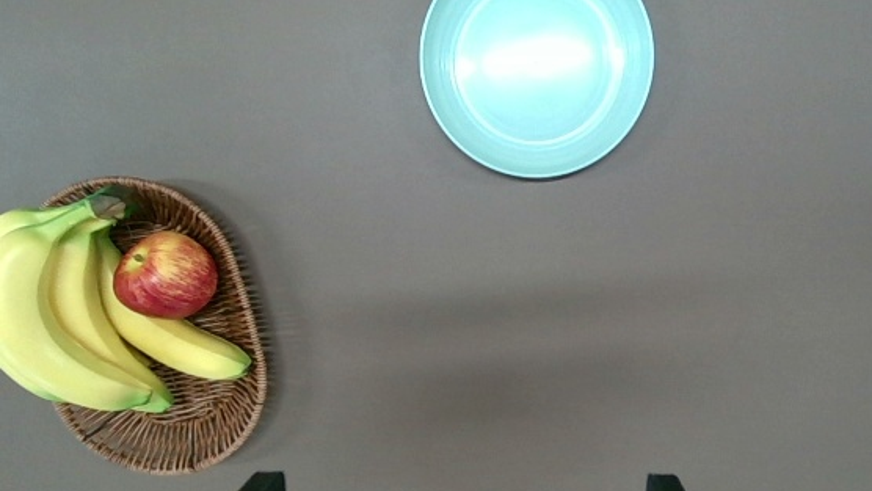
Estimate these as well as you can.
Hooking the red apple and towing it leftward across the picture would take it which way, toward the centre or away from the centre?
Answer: away from the centre
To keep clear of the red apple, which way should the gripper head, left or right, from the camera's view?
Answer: right
